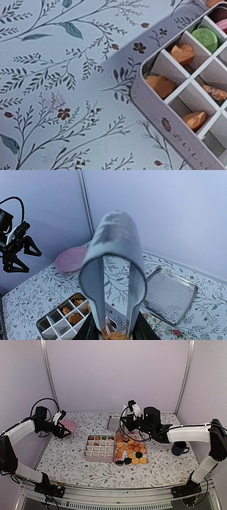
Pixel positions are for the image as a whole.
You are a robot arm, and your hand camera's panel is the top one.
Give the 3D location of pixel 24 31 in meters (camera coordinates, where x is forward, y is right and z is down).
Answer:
(0.317, -0.117, -0.071)

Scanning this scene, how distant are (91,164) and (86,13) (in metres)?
0.20

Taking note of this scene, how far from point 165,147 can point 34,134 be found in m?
0.15

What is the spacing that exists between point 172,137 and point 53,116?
13.1 cm

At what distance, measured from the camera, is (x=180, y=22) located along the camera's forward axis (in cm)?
35.2

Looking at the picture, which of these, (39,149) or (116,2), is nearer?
(39,149)

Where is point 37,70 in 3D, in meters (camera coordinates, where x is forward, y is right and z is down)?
(0.296, -0.091, -0.017)

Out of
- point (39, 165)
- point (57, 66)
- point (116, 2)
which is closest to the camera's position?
point (39, 165)

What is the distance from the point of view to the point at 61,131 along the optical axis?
27.0 cm

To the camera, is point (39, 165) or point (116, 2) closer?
point (39, 165)

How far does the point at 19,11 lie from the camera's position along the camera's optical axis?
0.33m

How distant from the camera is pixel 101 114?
0.929ft

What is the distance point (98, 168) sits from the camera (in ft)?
0.85

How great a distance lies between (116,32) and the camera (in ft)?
1.08

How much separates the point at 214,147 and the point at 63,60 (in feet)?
0.68

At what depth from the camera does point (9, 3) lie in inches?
13.14

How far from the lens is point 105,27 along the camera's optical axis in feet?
1.09
